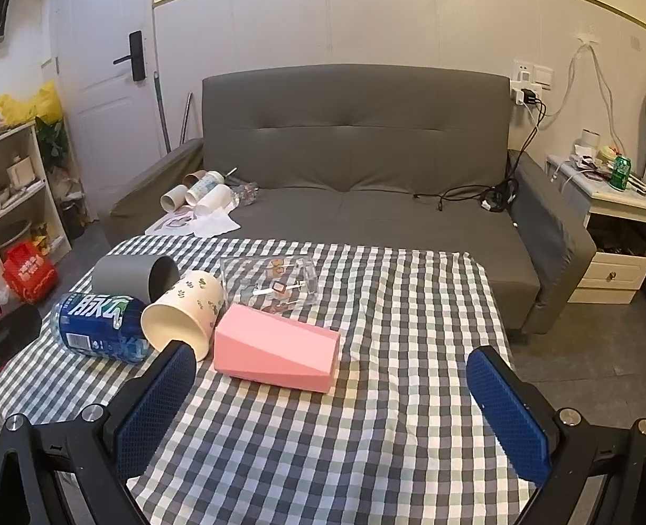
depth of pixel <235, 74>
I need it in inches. 41.8 inches
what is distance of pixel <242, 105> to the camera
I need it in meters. 1.096 meters
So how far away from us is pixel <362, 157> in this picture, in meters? 1.069 meters
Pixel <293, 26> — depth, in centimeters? 97.2 centimeters
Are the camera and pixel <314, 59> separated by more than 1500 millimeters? No
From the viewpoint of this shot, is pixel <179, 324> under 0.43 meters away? Yes
